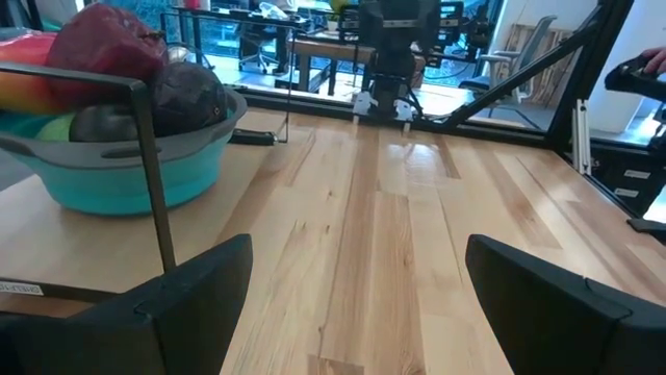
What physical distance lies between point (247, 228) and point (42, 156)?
0.623 ft

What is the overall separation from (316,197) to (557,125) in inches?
21.45

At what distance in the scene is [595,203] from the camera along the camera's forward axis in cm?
49.9

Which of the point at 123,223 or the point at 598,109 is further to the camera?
the point at 598,109

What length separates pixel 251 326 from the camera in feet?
0.837

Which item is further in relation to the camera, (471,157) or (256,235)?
(471,157)

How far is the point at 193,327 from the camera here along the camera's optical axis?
0.226ft

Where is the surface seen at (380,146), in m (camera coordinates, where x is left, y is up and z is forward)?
(-0.081, 0.081, 0.610)

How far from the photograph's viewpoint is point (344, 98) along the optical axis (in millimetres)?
810

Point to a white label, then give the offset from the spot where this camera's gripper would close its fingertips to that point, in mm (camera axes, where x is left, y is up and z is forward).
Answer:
[21,286], offset (214, -43, 108)

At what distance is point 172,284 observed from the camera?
0.069m

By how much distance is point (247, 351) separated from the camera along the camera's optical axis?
0.237m

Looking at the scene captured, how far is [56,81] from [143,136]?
5.29 inches

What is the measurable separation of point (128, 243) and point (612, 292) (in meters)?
0.287

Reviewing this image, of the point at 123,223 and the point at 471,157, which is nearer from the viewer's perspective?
the point at 123,223

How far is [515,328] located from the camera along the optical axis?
8.3 centimetres

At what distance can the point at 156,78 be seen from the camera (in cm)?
24.0

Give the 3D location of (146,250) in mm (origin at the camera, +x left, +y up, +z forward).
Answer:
(142, -45, 252)
